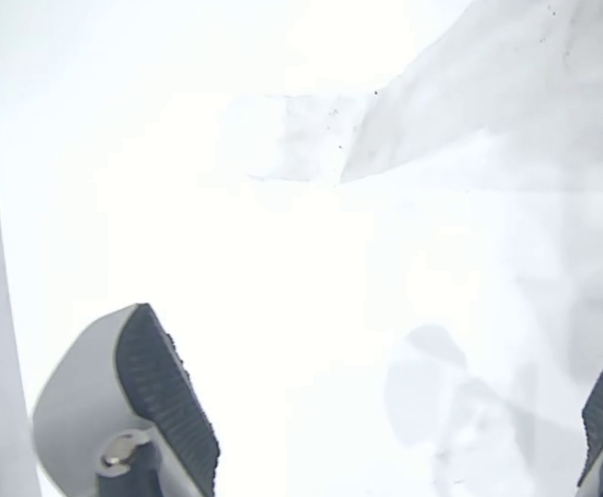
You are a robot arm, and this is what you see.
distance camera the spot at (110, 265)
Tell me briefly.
The spot at (110, 265) sits about 321 mm away.
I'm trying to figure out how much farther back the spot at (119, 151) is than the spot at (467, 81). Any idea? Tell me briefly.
122 mm farther.
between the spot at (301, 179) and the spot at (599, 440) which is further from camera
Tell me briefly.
The spot at (301, 179), I'd say.
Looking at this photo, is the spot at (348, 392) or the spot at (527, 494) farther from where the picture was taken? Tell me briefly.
The spot at (348, 392), by depth.
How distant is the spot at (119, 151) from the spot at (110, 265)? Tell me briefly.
~76 mm
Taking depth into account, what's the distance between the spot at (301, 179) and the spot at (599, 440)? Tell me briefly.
Roughly 193 mm.
